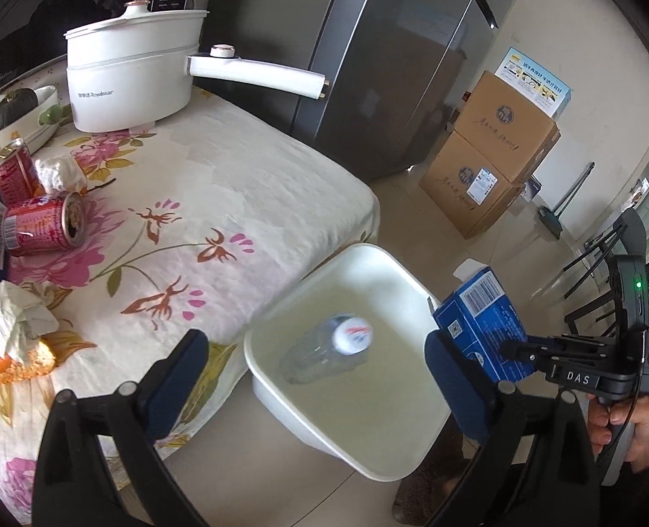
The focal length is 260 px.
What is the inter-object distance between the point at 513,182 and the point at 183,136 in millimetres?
970

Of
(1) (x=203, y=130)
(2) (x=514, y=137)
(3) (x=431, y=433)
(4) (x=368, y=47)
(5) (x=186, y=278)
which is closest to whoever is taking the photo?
(5) (x=186, y=278)

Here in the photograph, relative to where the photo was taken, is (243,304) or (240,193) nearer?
(243,304)

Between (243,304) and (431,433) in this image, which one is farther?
(431,433)

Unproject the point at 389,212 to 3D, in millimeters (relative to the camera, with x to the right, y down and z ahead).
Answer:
(216, -169, 837)

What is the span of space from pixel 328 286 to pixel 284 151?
189 millimetres

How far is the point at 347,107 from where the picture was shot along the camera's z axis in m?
0.45

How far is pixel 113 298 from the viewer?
14.7 cm

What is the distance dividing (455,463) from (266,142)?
606 mm

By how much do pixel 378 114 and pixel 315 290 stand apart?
1.565ft

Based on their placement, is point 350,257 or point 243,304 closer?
point 243,304

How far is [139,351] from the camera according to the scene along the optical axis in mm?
135

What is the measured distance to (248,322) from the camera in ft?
0.60

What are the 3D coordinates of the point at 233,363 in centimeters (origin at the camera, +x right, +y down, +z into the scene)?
(-9.9, 10.9, 25.9)

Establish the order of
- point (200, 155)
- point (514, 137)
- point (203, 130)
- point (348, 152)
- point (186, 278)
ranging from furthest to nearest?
1. point (514, 137)
2. point (348, 152)
3. point (203, 130)
4. point (200, 155)
5. point (186, 278)

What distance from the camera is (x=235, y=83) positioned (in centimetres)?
53.0

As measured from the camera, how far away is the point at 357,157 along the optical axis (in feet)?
2.11

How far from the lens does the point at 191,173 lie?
248 millimetres

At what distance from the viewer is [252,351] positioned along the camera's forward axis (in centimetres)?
21.1

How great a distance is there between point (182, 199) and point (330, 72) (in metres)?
0.34

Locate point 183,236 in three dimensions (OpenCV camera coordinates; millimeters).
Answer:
(-120, -22, 199)

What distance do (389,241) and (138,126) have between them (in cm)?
67.7

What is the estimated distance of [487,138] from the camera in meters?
0.73
